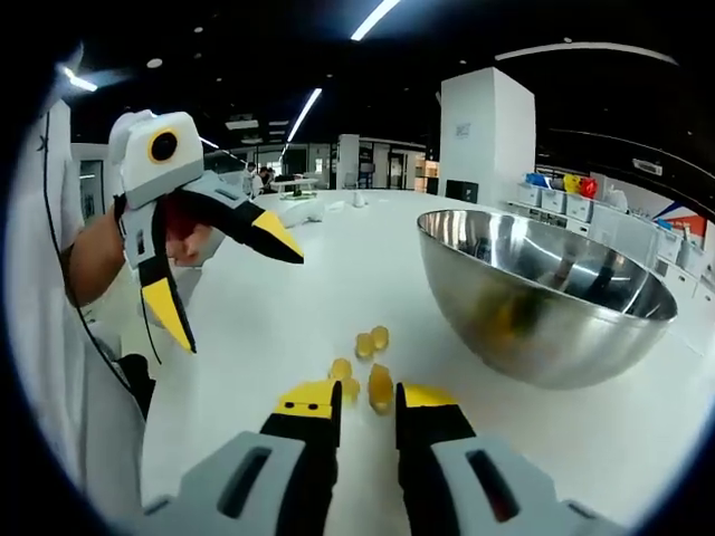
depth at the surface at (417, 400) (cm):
8
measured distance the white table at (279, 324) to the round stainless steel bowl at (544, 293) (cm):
18
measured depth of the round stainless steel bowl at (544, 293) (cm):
6
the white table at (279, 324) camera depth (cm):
18
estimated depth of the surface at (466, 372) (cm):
14
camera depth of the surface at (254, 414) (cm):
10
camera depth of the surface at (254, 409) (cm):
10
